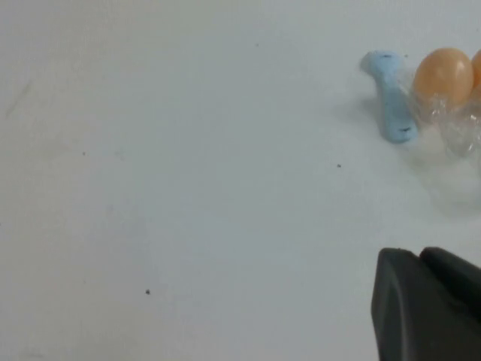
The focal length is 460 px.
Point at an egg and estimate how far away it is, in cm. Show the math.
Position in the image: (445, 74)
Edge pixels: (440, 97), (450, 48)
Span in pixels = sqrt((450 - 440)^2 + (97 - 48)^2) = 50 px
Physical span: about 3.7 cm
Depth = focal length * physical span / span in pixels = 460 * 3.7 / 50 = 34.0 cm
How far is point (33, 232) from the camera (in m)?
0.311
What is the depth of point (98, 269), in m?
0.282
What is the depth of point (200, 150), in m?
0.368
